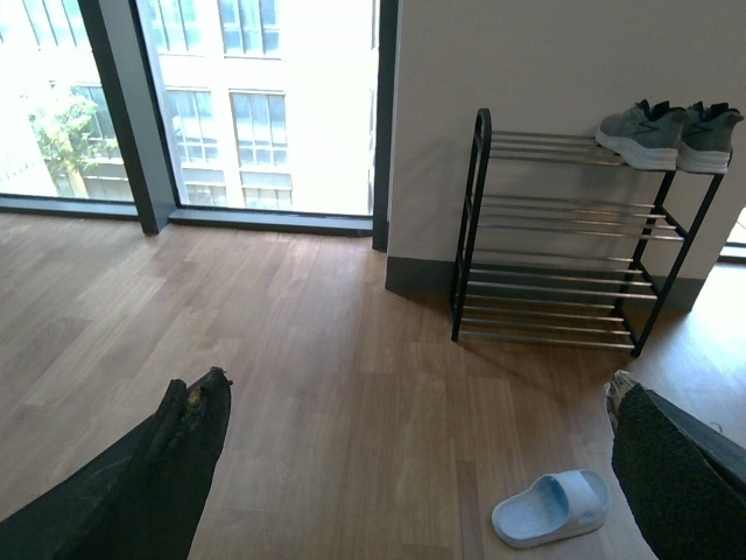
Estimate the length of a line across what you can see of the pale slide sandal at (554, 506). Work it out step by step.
Physical span ≈ 20.5 cm
Opposite edges: (493, 521), (610, 493)
Apparent span = sqrt((610 - 493)^2 + (521 - 493)^2) = 120 px
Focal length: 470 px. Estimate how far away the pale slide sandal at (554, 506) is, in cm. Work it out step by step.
Depth = focal length * physical span / apparent span = 470 * 20.5 / 120 = 80.3 cm
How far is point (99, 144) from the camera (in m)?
1.732
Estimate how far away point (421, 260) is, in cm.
129.5
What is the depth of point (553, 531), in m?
0.735
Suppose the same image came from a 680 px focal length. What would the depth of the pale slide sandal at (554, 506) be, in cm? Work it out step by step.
Depth = focal length * physical span / apparent span = 680 * 20.5 / 120 = 116.2 cm
